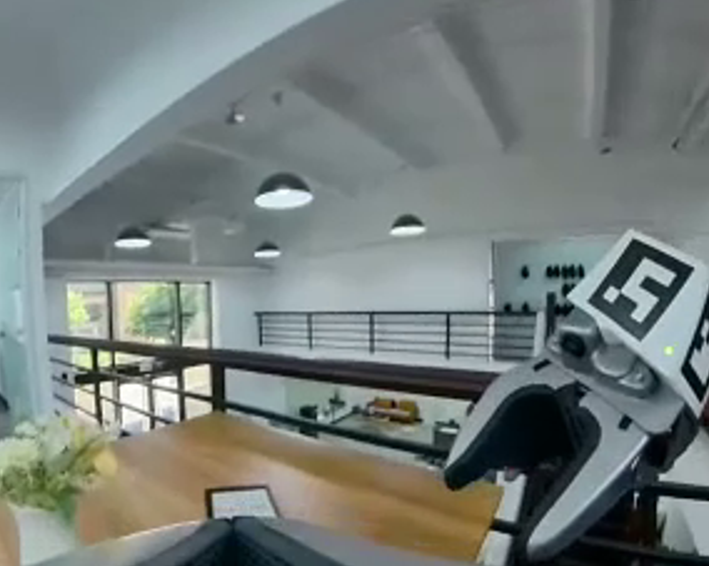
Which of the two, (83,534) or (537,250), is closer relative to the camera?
(83,534)

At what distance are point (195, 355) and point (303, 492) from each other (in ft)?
3.365

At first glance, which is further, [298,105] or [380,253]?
[380,253]

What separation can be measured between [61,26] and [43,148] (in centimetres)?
106.6

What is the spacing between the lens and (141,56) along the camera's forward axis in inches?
69.60

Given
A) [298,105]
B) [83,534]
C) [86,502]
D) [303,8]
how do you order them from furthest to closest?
[298,105]
[303,8]
[86,502]
[83,534]

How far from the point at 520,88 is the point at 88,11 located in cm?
508.6

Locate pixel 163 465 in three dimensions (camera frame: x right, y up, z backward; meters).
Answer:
(-0.491, -0.495, -0.841)

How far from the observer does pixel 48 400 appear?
239.1 cm

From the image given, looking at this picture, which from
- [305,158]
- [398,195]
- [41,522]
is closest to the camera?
[41,522]

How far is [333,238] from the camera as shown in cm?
823.9

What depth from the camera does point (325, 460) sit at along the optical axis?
998mm

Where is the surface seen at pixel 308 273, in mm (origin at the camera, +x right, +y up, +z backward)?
(-1028, 238, -8681)

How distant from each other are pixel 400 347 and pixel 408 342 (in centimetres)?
19.0

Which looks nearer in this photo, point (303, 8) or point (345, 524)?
point (345, 524)

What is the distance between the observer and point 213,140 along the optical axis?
5.084 metres

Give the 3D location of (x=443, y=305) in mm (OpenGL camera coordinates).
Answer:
(1738, -419, -7707)

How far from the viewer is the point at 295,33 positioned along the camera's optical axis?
1.286 m

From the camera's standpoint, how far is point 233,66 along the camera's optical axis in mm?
1414

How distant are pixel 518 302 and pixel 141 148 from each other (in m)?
7.987

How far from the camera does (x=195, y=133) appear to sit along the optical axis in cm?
475.0

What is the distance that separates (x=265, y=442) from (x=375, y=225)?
23.221ft

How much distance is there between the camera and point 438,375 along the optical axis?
1.088 m
